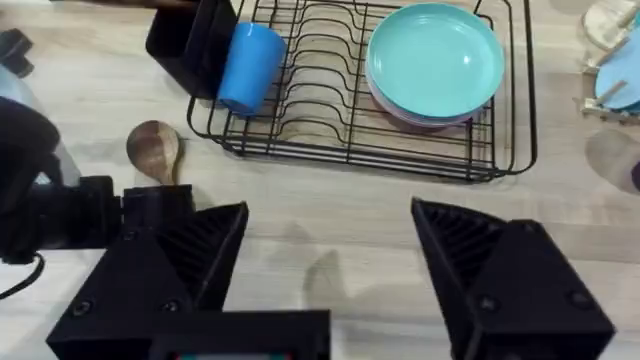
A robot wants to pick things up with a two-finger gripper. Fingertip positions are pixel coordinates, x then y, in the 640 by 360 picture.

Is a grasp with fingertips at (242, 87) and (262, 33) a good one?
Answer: No

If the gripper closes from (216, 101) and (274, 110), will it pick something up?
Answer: No

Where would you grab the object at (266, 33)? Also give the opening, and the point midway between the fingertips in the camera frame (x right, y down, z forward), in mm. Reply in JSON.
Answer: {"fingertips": [[220, 65], [278, 79]], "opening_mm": 82, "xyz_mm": [-98, -136, 481]}

